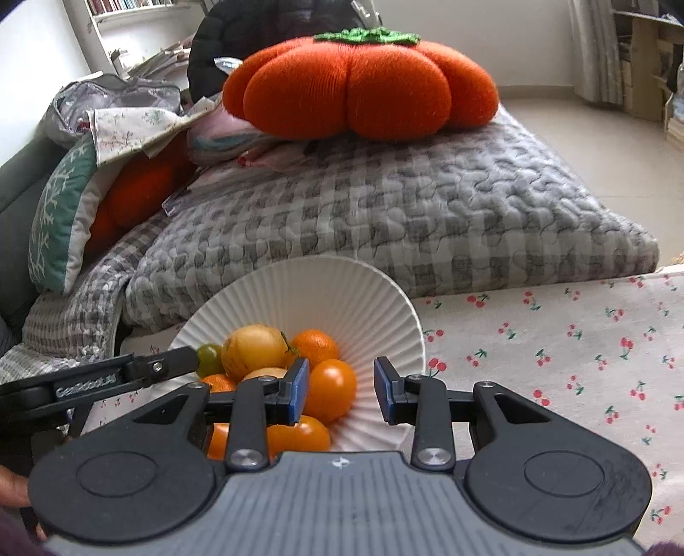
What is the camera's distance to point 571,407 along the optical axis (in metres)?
0.153

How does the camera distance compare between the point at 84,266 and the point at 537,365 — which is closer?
the point at 537,365

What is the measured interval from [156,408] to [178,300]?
0.274 meters

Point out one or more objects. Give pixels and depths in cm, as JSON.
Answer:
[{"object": "cherry-print sheet", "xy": [556, 342], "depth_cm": 18.4}, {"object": "orange tomato", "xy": [331, 391], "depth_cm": 17.4}]

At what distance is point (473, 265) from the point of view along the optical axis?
23.0 cm

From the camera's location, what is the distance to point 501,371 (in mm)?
188

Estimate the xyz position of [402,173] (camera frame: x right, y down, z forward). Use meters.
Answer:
(0.058, -0.106, 0.273)

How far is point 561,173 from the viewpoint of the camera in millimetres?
229

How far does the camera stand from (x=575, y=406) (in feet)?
0.501

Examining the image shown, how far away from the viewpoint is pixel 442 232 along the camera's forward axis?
234mm

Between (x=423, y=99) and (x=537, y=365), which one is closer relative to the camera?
(x=537, y=365)

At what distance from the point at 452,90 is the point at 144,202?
1.635 ft

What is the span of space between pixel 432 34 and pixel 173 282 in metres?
2.040

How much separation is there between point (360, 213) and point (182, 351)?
0.175 metres

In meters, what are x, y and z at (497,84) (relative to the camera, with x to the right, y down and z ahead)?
(1.025, -1.336, 1.555)

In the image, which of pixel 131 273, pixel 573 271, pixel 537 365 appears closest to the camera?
pixel 537 365

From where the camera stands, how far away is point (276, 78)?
0.891 feet

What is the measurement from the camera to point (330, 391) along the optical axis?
6.87 inches
